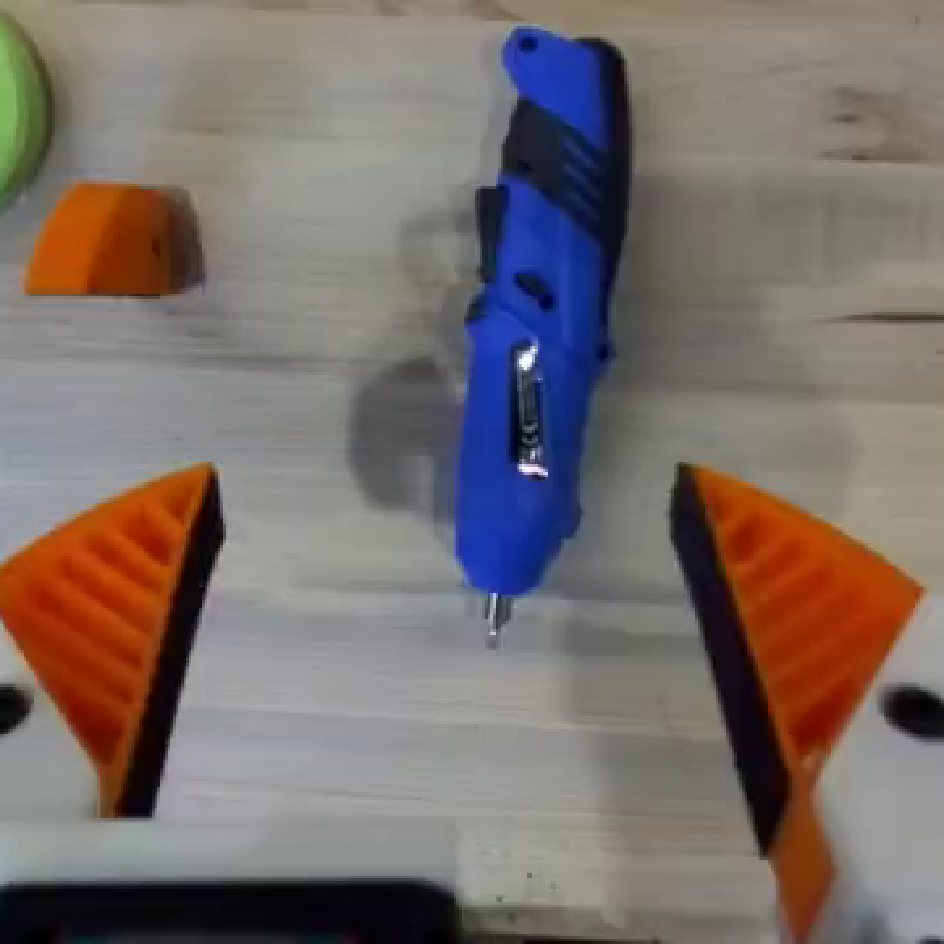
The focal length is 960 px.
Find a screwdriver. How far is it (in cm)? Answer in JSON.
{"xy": [551, 211], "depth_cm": 33.5}
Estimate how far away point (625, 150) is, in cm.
34.0
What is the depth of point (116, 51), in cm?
36.6
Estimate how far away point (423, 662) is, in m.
0.406
